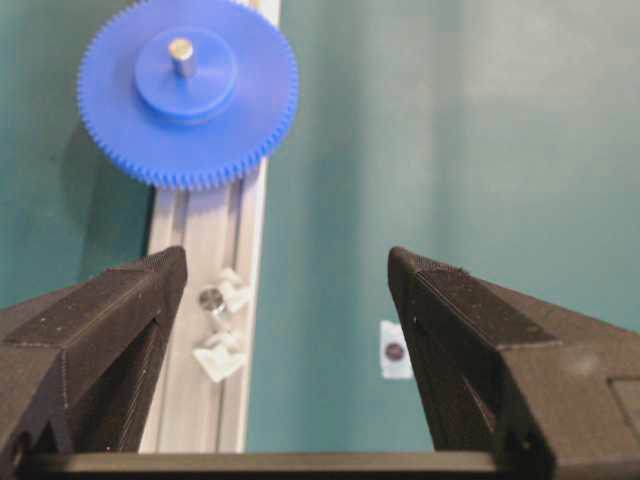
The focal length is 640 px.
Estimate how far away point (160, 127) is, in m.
0.334
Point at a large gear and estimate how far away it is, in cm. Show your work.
Pixel: (188, 120)
Edges: (77, 94), (297, 94)
Size in pixels = 297 - 77 = 220 px
Real size ≈ 11.8 cm
Distance from the camera = focal length × real size / size in pixels = 640 × 11.8 / 220 = 34.3 cm
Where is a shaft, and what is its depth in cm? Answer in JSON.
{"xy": [182, 55], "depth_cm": 31.8}
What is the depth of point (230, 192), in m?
0.359
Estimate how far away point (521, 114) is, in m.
0.410
